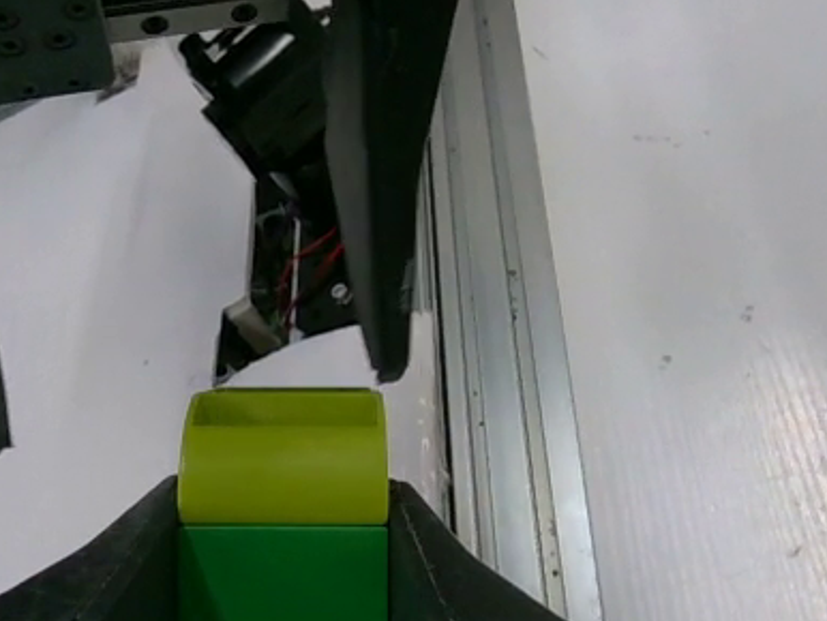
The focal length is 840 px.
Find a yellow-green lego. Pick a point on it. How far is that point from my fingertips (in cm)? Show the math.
Where the fingertips would meet: at (287, 496), depth ≈ 14.9 cm
Yellow-green lego: at (271, 457), depth ≈ 12.8 cm
Ahead = object depth − fingertip depth = 12.8 − 14.9 = -2.1 cm
Right of the fingertips ≈ -0.2 cm
Down from the fingertips ≈ -0.9 cm
Total distance = √(ahead² + right² + down²) = √((-2.1)² + (-0.2)² + (-0.9)²) = 2.3 cm
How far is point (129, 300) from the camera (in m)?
0.615
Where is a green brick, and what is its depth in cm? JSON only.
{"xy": [262, 587], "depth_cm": 12.6}
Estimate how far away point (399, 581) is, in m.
0.115
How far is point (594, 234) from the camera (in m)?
0.445
